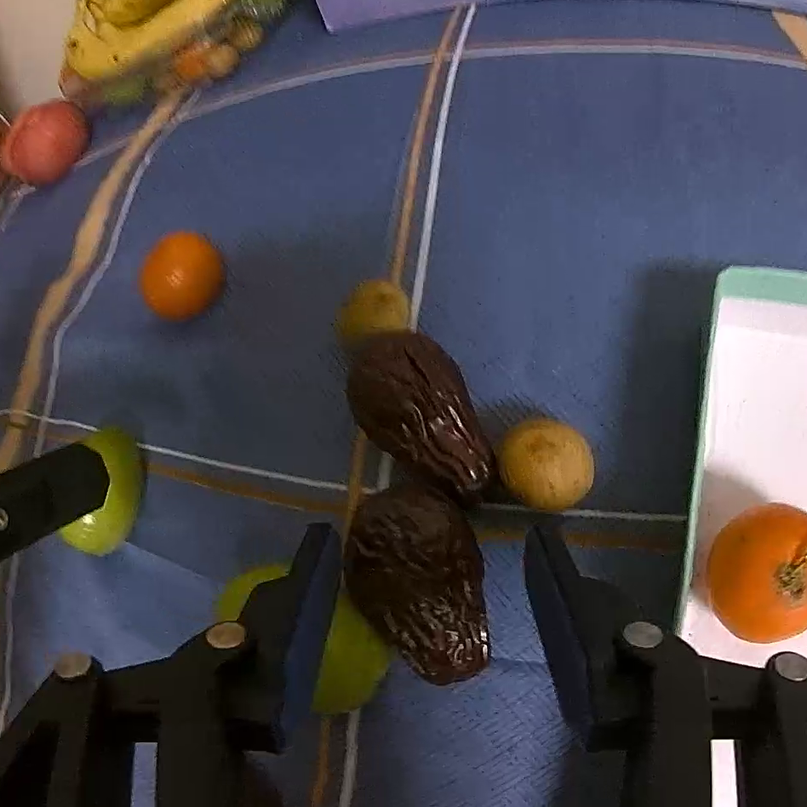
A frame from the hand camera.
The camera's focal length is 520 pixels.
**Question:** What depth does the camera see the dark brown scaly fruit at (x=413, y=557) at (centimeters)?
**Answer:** 12.5 cm

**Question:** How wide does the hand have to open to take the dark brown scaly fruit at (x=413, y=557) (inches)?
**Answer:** 1.3 in

